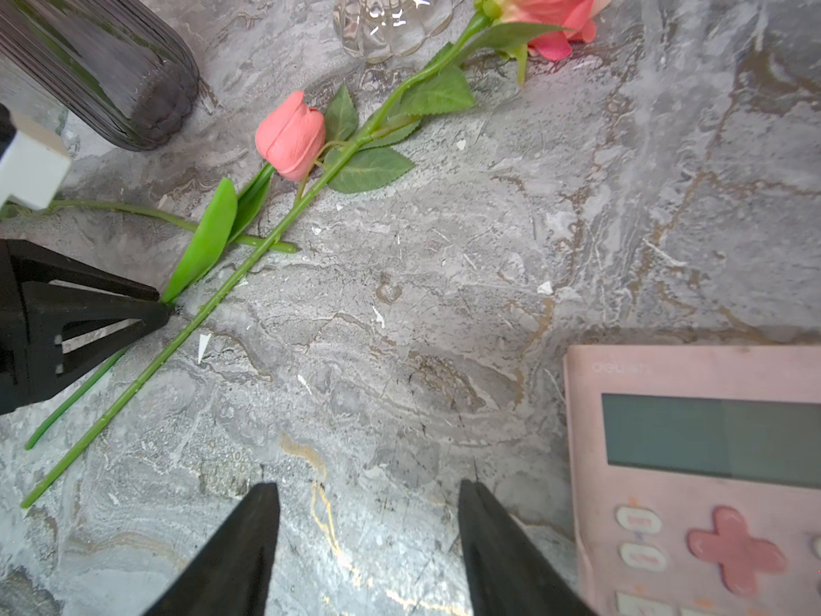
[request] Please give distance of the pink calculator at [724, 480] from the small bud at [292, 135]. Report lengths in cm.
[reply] 23.7
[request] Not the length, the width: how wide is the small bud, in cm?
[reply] 4.2
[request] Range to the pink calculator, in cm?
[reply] 11.1
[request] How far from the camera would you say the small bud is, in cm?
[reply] 20.4
